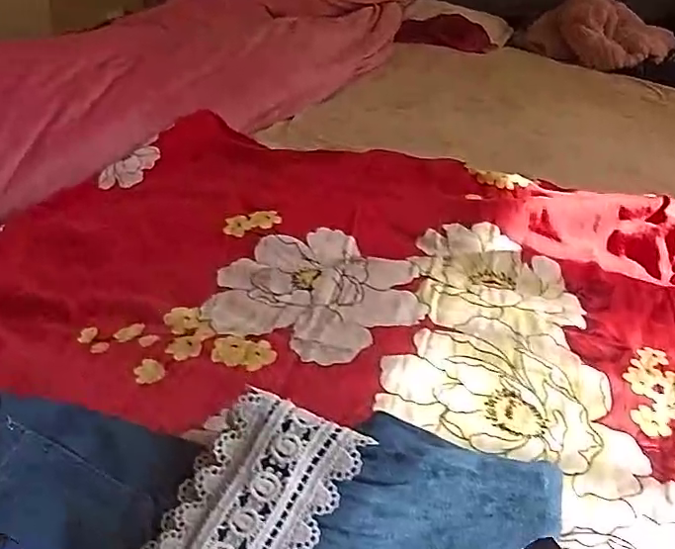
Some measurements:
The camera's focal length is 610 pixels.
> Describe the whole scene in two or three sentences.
A bright red cloth printed with large pale flowers and small yellow blossoms is spread over what looks like a bed, with sunlight falling on its right side. Blue fabric and a strip of white lace trim lie in the foreground. Behind the red cloth are a pink cover, a beige surface and a fluffy pink item.
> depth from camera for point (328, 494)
270 millimeters.
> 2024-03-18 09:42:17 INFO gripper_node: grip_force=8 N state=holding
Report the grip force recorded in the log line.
8 N
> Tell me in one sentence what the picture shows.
The picture shows a red floral cloth laid out on a bed alongside blue fabric with white lace, with pink bedding behind it.
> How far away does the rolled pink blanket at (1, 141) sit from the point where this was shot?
605 millimeters.
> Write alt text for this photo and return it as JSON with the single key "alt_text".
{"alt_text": "A red cloth with large white and small yellow flowers spread on a bed, with blue fabric and white lace trim in front."}
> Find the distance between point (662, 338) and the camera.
431 millimeters.
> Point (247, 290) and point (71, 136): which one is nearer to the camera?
Point (247, 290).
